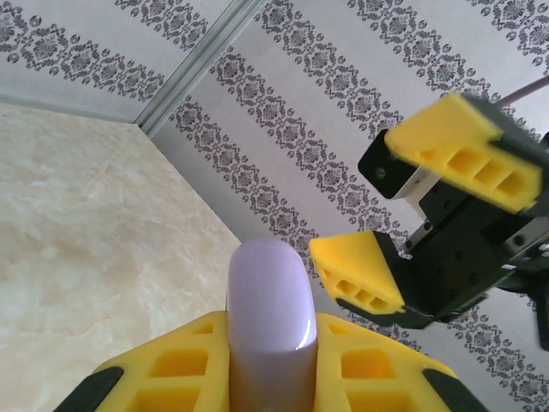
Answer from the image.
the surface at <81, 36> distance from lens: 464 mm.
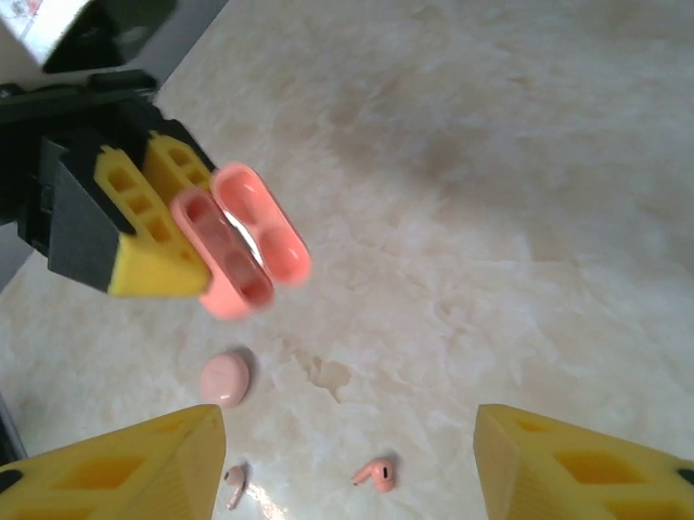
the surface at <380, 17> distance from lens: 498 mm.
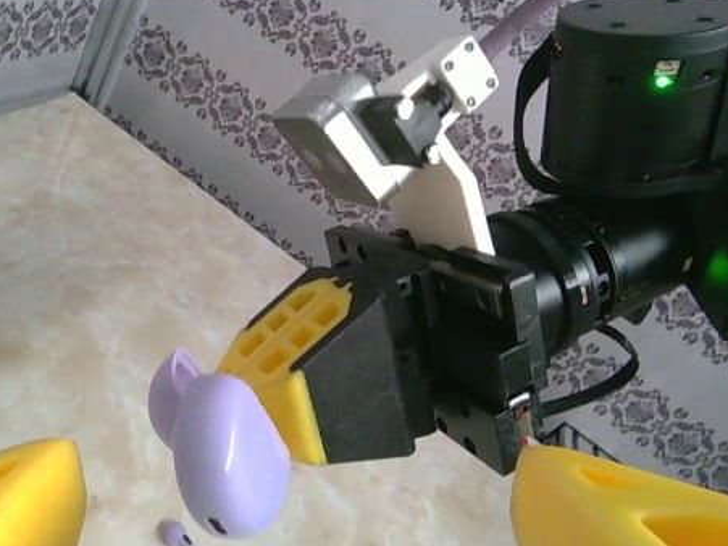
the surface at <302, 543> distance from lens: 473 mm.
